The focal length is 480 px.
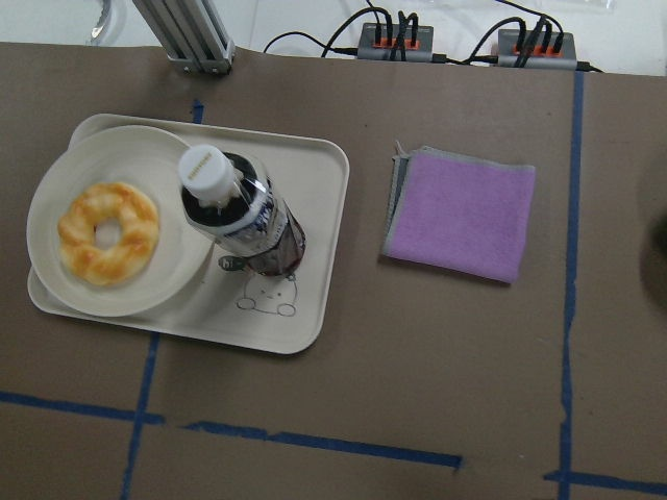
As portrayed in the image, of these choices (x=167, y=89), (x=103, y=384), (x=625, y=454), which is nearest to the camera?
(x=625, y=454)

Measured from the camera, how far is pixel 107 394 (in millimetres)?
471

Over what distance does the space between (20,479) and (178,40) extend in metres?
0.457

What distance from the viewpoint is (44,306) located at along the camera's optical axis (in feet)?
1.608

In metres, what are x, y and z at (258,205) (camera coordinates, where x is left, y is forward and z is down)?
(0.051, 0.325, -0.029)

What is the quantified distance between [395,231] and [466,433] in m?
0.196

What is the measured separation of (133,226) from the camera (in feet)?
1.546

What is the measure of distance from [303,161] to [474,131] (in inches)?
7.10

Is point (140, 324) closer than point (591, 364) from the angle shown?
No

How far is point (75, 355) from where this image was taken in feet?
1.584

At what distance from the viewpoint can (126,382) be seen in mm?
472

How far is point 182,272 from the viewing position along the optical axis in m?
0.481

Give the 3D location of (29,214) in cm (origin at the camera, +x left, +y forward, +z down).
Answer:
(30.9, 48.8, -3.5)

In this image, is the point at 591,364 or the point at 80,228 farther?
the point at 80,228

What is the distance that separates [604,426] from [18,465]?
1.805ft

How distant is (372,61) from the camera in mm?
528

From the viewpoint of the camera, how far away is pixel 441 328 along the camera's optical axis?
45.9 cm

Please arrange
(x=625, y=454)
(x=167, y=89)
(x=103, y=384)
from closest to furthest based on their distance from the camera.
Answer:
(x=625, y=454)
(x=103, y=384)
(x=167, y=89)

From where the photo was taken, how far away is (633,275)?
1.492ft

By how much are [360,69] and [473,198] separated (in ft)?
0.627

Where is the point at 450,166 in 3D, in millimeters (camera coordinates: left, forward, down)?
(-116, 483, -82)

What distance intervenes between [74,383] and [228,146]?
0.286 m
